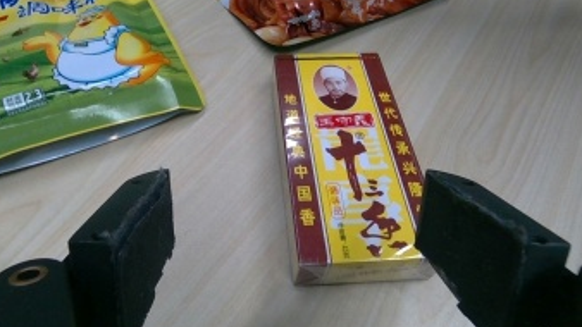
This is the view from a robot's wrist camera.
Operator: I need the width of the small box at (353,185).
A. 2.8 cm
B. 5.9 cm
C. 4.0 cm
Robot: B. 5.9 cm
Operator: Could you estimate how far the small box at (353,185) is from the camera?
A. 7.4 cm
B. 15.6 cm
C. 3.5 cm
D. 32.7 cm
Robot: B. 15.6 cm
